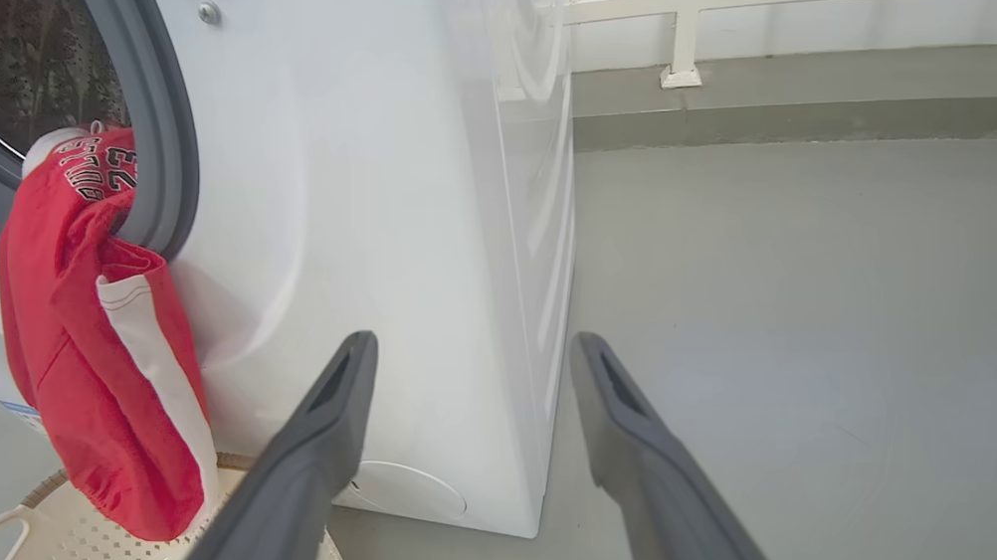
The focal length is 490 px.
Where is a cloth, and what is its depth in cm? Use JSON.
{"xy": [101, 358], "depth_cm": 28.5}
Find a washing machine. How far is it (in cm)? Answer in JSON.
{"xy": [322, 47], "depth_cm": 16.2}
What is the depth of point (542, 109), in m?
0.334
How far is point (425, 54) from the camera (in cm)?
15.6
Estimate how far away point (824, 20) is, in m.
0.864
